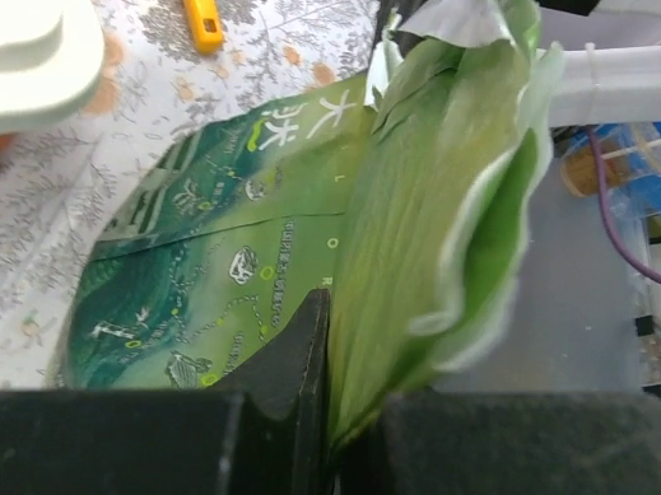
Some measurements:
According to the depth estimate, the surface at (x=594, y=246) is 737 mm from the camera.
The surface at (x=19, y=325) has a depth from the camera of 287 mm.
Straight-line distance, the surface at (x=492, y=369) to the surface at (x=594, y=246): 347 mm.
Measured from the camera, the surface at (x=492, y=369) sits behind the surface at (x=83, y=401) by 475 mm.
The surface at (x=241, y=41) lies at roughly 472 mm from the camera.
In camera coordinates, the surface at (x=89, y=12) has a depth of 258 mm.
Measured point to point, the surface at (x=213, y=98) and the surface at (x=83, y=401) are 427 mm apart.
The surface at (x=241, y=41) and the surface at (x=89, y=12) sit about 231 mm from each other.
